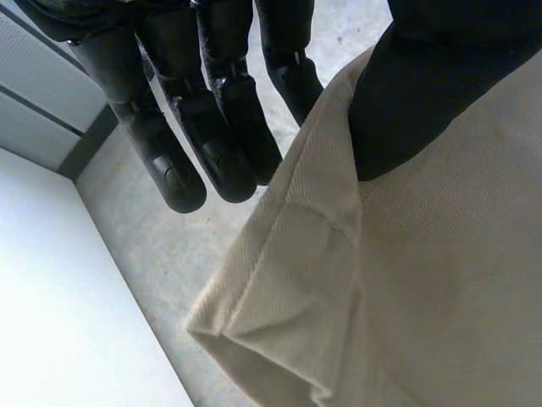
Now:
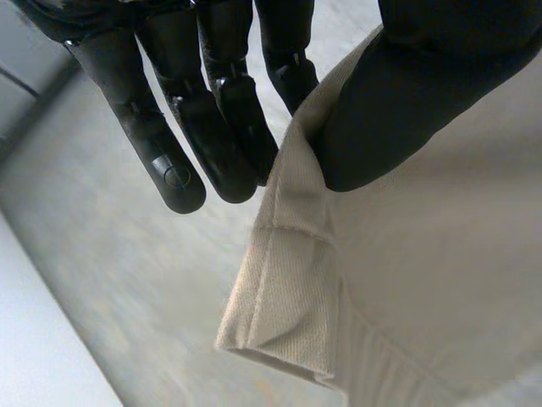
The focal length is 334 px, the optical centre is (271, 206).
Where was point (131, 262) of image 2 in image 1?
[200, 255]
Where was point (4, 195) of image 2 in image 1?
[88, 188]
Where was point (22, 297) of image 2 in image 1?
[101, 283]
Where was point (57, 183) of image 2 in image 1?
[132, 177]
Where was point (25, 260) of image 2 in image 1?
[104, 249]
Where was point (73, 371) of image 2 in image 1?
[144, 359]
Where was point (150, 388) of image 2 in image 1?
[217, 385]
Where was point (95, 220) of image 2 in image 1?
[166, 212]
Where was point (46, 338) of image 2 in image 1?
[120, 325]
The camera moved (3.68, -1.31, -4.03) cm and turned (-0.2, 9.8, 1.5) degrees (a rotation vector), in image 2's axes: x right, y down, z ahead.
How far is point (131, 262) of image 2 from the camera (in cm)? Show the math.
Match in image 1: (200, 255)
Lens distortion: small
With the camera's turn undone = (200, 255) rotated by (0.2, -9.8, -1.5) degrees = (139, 259)
Shift in x = 139 - 131 = 8 px, too small to triangulate
Depth by eye: about 78.7 cm
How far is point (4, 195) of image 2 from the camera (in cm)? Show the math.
Match in image 1: (88, 188)
Lens distortion: small
With the camera's turn undone = (88, 188) rotated by (0.2, -9.8, -1.5) degrees = (5, 191)
Shift in y = 191 - 195 = -4 px, too small to triangulate
Depth by eye: about 109.7 cm
